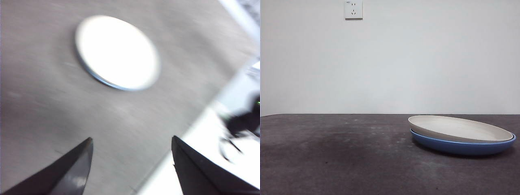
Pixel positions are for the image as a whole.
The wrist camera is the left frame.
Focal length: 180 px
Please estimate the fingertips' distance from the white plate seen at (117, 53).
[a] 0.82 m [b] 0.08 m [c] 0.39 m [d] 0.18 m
c
